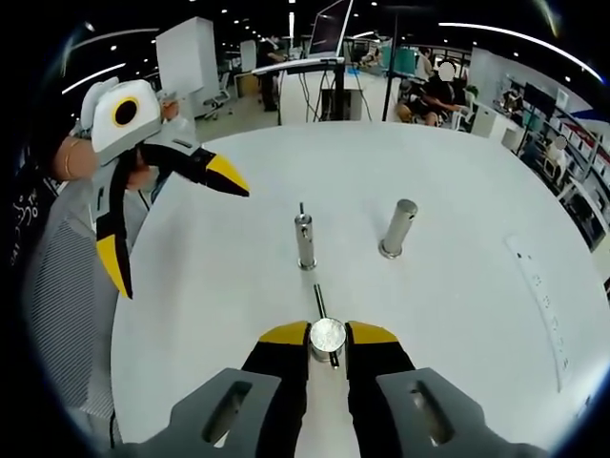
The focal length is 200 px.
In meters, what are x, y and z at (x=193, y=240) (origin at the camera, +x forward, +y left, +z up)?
(0.222, 0.159, -0.010)

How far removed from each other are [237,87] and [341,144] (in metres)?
5.047

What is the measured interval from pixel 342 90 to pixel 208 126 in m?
3.194

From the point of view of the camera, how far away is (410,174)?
0.311m

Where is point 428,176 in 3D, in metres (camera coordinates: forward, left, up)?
(0.309, -0.195, 0.098)

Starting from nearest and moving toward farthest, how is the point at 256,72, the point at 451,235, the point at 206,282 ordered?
the point at 206,282 → the point at 451,235 → the point at 256,72

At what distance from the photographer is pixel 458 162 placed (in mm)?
360

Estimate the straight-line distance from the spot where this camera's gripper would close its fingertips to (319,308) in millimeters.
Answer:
45

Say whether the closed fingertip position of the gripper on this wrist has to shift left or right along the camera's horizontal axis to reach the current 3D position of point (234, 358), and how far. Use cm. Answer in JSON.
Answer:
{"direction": "left", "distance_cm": 7.5}

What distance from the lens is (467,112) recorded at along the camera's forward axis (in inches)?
85.07

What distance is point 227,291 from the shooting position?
18.1 cm

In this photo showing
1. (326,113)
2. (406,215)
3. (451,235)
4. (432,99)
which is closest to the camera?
(406,215)

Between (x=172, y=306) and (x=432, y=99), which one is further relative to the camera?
(x=432, y=99)

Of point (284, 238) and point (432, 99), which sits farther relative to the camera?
point (432, 99)

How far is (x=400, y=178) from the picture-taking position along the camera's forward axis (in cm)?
30.1

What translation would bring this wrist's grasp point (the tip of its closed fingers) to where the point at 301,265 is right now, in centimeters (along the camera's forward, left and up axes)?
(7.3, 2.0, 2.9)

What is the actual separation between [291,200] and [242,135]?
0.997ft

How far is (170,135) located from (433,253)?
0.315 meters

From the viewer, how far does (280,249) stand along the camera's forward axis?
0.702ft

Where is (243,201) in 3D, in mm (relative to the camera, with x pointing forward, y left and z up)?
(267, 103, 43)

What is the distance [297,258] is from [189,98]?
156.31 inches

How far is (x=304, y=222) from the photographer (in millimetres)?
152

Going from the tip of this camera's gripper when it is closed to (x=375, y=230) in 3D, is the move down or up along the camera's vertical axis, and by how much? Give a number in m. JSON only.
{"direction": "up", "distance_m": 0.064}

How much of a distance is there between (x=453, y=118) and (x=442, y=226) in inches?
87.90

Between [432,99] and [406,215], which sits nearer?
[406,215]

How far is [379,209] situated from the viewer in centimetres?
25.4

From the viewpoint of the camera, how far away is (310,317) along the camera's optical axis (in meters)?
0.166
